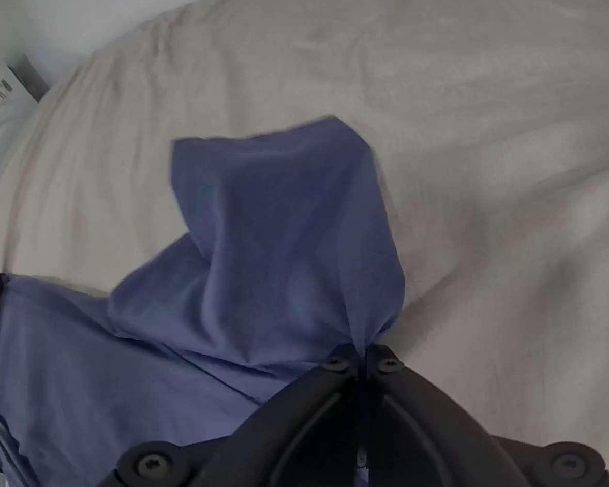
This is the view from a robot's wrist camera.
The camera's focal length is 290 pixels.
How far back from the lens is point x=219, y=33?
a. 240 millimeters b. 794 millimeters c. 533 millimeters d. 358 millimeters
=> d. 358 millimeters
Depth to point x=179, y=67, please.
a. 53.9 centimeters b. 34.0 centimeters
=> b. 34.0 centimeters
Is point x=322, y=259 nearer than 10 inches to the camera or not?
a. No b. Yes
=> b. Yes
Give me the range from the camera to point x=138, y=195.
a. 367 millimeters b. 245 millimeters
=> b. 245 millimeters
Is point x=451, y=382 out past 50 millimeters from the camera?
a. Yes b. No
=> a. Yes
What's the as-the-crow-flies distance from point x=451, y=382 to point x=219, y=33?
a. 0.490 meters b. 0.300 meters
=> a. 0.490 meters
